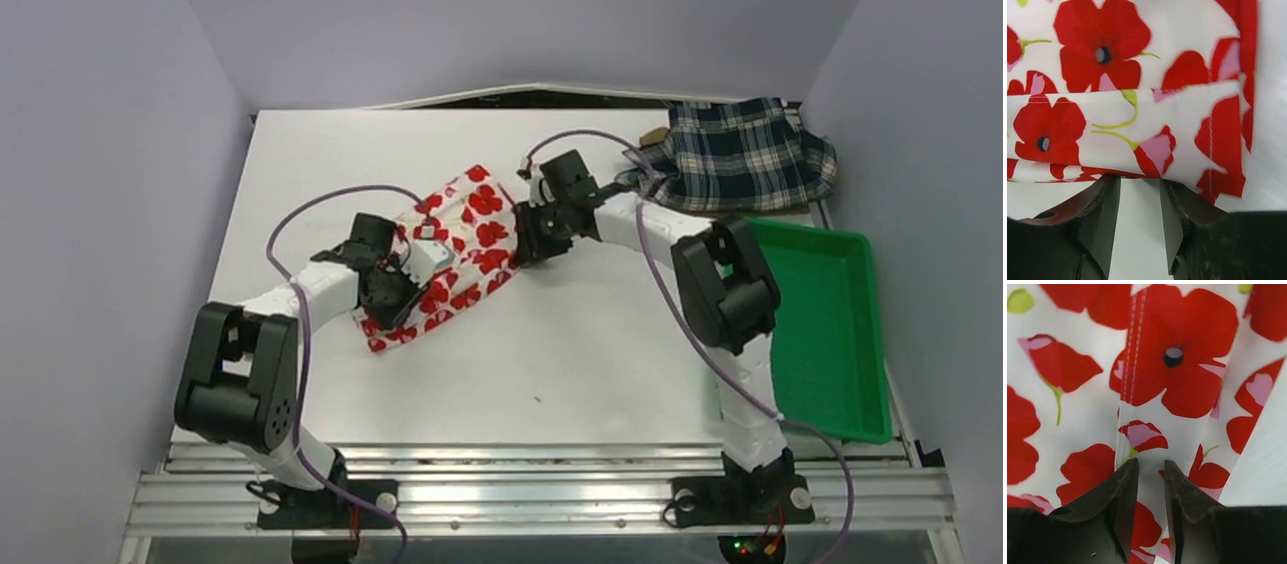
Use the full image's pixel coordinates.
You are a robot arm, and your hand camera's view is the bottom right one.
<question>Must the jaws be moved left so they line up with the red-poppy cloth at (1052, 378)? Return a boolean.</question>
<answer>True</answer>
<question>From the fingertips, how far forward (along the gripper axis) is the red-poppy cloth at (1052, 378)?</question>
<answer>23 millimetres</answer>
